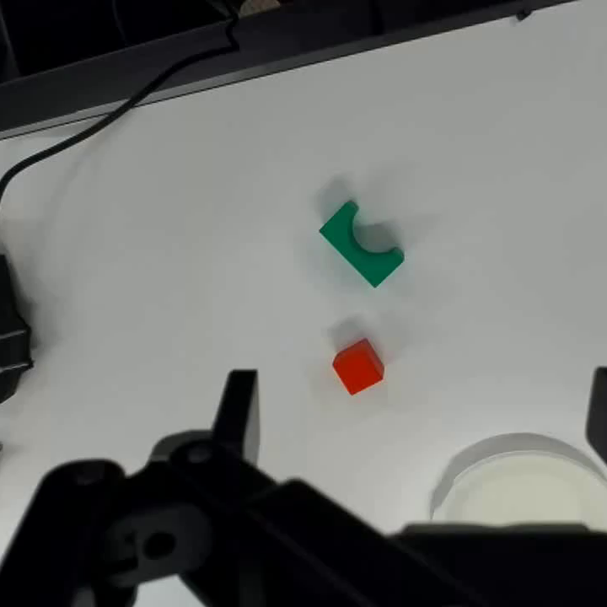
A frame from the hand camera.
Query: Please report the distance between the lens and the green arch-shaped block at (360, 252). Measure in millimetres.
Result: Approximately 456 millimetres.
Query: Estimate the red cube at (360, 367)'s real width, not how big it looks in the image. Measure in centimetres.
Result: Approximately 3.5 centimetres.
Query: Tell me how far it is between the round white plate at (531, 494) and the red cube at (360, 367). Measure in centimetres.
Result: Approximately 17.7 centimetres.
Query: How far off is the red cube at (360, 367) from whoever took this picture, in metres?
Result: Approximately 0.474 metres.
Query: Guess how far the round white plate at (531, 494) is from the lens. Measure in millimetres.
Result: Approximately 499 millimetres.
